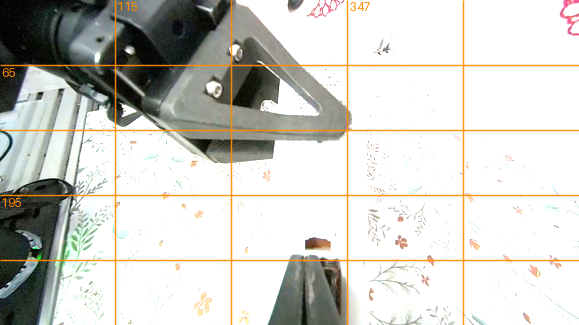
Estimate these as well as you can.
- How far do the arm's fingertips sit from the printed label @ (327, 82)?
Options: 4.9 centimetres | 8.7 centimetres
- 8.7 centimetres
